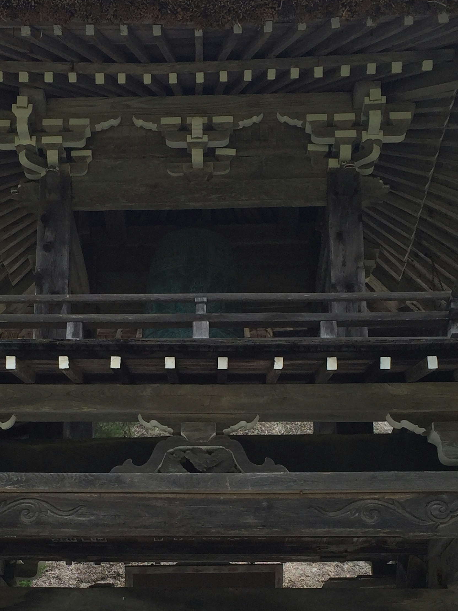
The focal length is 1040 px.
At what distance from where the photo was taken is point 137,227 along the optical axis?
8932 millimetres

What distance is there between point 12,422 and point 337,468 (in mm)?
2302

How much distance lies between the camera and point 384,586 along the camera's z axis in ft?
28.1

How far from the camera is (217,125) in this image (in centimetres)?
751

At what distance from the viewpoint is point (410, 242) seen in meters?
8.96

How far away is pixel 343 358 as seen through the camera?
6507 millimetres

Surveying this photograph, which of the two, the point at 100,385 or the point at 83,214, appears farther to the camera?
the point at 83,214

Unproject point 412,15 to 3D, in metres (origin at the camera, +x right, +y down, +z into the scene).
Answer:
(1.14, -1.79, 6.99)

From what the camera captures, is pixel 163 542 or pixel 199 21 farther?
pixel 163 542

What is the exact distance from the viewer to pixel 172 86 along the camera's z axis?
7495mm

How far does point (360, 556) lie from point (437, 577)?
0.68 meters

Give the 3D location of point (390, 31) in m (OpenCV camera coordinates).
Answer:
(1.03, -1.75, 7.19)

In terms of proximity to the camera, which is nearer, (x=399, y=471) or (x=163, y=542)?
(x=399, y=471)

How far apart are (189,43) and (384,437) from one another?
120 inches

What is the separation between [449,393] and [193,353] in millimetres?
1752

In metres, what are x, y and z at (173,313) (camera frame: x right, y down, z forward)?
(-0.38, 0.06, 7.21)

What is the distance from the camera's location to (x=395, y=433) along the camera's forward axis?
24.7ft

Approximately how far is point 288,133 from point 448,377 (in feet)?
7.22

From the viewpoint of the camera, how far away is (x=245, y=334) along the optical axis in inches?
392

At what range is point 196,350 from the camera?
250 inches

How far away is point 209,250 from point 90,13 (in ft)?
6.98
